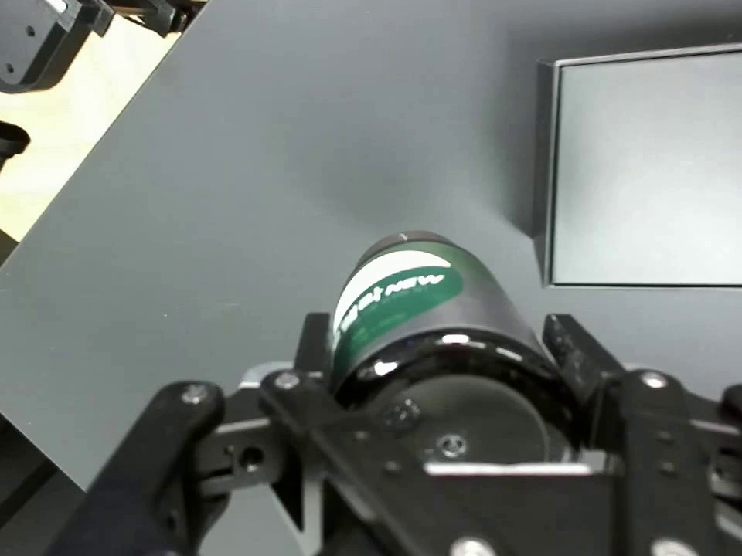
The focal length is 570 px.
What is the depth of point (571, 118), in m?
0.241
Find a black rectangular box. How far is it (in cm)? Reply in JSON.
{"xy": [682, 198], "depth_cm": 24.4}
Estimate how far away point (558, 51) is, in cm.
29.9
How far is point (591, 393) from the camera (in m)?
0.139
